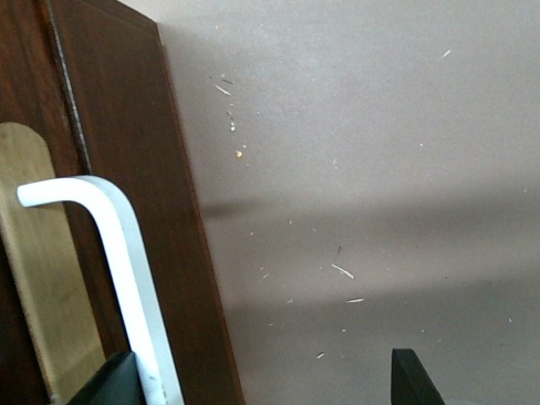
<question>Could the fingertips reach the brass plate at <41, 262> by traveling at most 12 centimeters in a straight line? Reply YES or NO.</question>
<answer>YES</answer>
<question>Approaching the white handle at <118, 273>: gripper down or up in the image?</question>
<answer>up</answer>
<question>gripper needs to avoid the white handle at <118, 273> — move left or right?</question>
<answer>right</answer>
